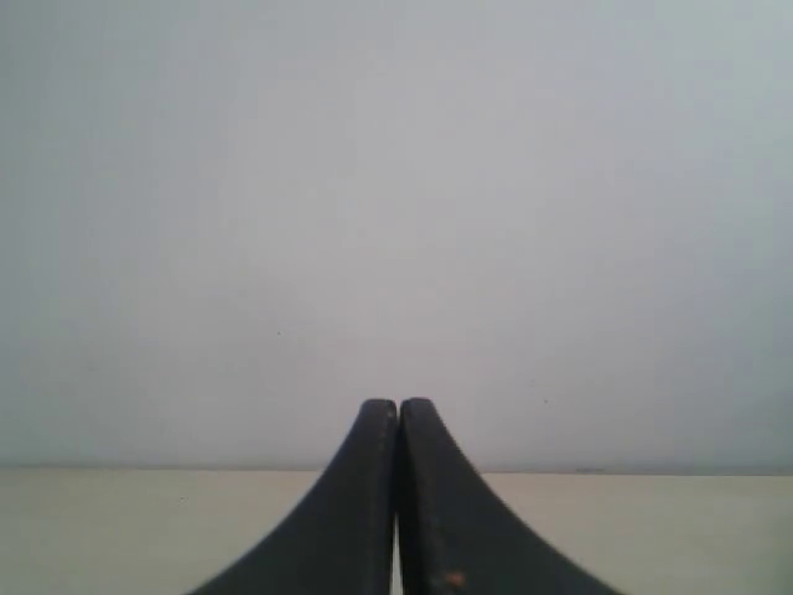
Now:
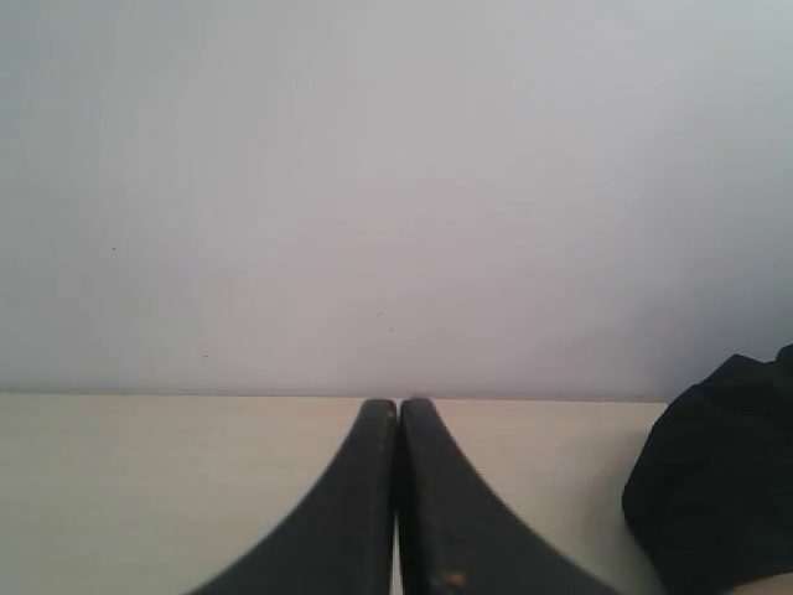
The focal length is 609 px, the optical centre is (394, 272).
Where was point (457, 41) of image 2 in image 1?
[602, 106]
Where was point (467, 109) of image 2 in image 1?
[618, 171]
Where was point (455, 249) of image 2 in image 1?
[616, 314]
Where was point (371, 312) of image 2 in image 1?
[529, 383]
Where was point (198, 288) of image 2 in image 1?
[361, 363]
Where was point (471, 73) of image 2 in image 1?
[619, 135]
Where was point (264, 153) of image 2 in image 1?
[416, 232]
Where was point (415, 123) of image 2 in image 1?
[563, 190]
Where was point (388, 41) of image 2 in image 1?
[530, 116]
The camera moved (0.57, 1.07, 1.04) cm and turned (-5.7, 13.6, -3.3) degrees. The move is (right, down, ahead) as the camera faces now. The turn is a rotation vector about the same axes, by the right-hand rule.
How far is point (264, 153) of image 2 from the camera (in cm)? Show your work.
Match in image 1: (416, 232)
Lens distortion: small
Without the rotation = (416, 232) rotated by (5.7, -13.6, 3.3) degrees = (273, 166)
Shift in y = 166 - 153 = 13 px
Pixels from centre = 166 - 272 = -106 px
Depth = (focal length * move down - pixels from centre * move ahead) / shift = (609 * 1.07 - (-106) * 1.04) / 13 = (651.63 - (-110.24)) / 13 = 761.87 / 13 = 58.6 cm
